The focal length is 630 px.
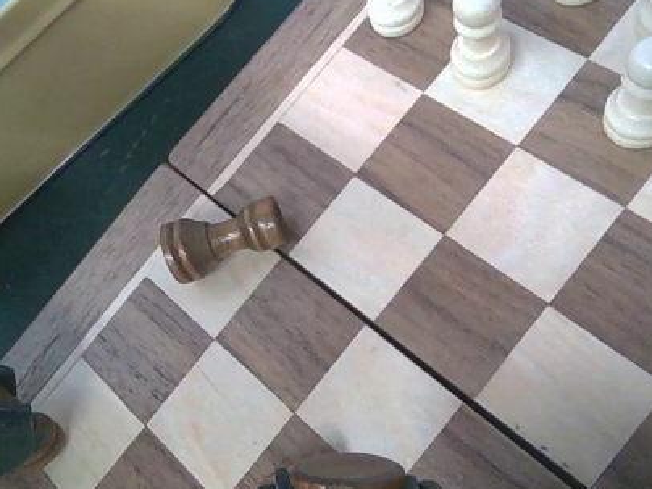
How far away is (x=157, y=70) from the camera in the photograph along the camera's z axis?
23.8cm

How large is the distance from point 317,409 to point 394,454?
22 mm

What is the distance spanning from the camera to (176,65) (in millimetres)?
241

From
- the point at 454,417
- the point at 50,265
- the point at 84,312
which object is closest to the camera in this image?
the point at 454,417

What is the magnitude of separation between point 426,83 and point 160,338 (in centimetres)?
10.1

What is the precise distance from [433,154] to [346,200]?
2.6cm

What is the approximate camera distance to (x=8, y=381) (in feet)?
0.532

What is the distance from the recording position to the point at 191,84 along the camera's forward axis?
0.236 metres

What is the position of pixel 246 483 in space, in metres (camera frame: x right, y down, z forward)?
(-0.020, 0.059, 0.151)

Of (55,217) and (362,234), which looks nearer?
(362,234)

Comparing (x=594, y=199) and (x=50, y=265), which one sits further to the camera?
(x=50, y=265)

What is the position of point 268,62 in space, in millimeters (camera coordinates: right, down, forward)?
(-17, -55, 196)

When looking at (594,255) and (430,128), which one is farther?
(430,128)

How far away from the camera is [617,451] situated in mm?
130

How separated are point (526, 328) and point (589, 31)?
8.2 cm

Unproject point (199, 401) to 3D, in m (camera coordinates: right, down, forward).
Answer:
(-0.033, 0.041, 0.163)

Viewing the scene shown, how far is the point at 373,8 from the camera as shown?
0.598ft

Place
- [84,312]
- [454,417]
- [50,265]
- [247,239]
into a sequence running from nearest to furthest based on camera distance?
1. [454,417]
2. [247,239]
3. [84,312]
4. [50,265]

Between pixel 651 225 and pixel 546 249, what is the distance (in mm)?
24

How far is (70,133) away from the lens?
23.2 centimetres

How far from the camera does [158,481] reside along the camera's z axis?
0.158 meters

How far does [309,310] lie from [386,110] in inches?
2.35

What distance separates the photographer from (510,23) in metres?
0.176
